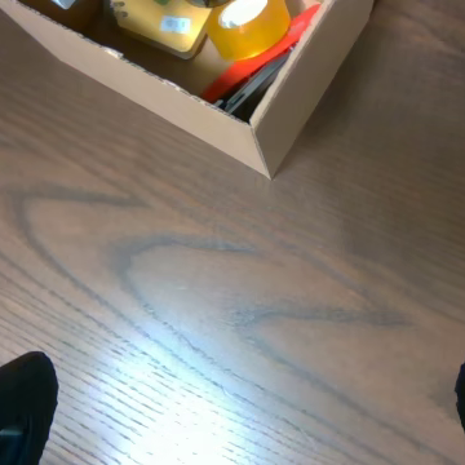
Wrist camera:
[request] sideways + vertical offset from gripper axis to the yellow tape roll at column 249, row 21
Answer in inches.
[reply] 0.1 left, 3.2 up
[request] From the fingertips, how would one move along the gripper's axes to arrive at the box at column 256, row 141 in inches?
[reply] 0.1 right, 1.0 up, 5.3 forward
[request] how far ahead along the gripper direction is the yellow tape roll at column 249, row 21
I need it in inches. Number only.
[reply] 8.5
